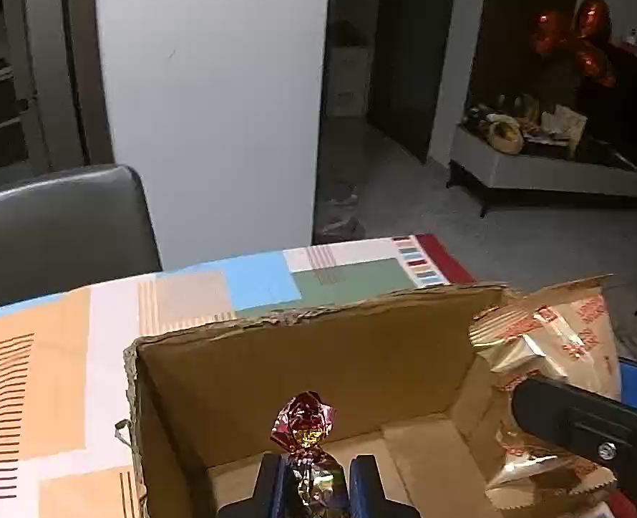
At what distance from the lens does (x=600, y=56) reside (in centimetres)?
190.4

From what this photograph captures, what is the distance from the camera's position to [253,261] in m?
0.530

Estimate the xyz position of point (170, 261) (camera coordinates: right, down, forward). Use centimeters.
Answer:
(-48.3, -0.6, 139.5)

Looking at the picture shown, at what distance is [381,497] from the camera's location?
0.292 ft

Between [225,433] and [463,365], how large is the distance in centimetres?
18.1

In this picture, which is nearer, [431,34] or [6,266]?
[6,266]

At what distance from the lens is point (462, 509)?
0.278m

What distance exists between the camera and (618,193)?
248.5 centimetres

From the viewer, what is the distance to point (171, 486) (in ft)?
0.679

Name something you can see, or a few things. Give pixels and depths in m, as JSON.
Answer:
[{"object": "red-and-gold foil-wrapped candy", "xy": [313, 479], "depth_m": 0.109}, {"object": "packet", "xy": [545, 343], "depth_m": 0.124}, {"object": "open cardboard box", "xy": [209, 400], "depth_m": 0.247}]

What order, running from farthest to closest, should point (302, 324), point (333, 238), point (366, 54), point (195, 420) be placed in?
point (366, 54), point (333, 238), point (195, 420), point (302, 324)

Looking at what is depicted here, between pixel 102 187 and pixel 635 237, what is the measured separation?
304.7 centimetres

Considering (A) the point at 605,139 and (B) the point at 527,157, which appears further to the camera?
(A) the point at 605,139

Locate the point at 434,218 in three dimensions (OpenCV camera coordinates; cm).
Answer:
(58.9, -22.3, 220.4)

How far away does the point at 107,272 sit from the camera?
53.1 cm

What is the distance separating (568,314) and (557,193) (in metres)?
2.746

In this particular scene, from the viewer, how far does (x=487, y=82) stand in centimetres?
220.8

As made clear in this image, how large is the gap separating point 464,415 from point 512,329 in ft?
0.764
